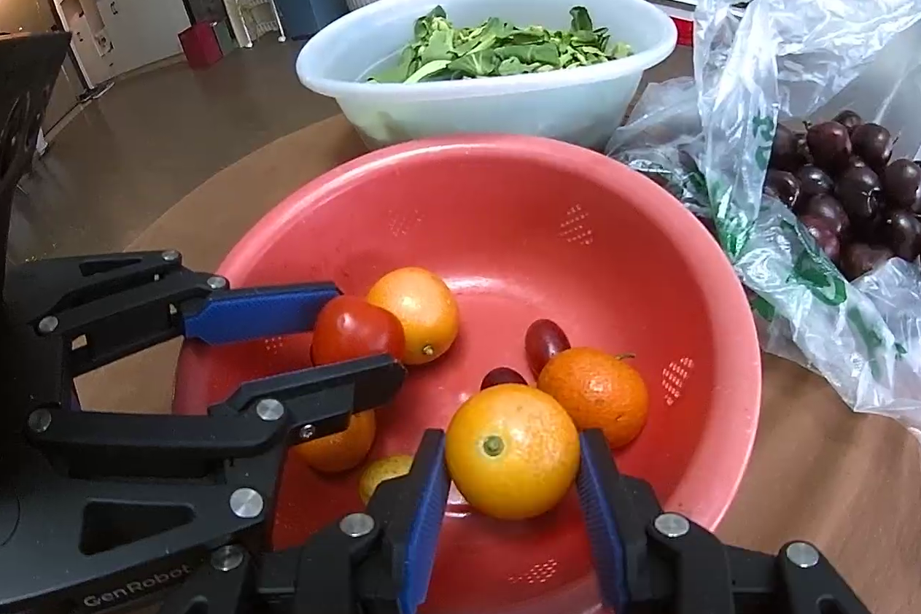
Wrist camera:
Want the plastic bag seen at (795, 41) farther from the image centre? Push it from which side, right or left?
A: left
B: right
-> A: left
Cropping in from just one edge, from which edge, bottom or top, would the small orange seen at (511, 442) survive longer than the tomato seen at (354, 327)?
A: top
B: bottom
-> A: top
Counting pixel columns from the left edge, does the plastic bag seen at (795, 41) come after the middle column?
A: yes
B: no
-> A: yes
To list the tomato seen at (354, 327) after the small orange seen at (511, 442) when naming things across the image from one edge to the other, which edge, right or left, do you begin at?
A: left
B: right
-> B: right
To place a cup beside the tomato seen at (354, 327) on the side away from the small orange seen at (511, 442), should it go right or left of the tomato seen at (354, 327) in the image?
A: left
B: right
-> A: left
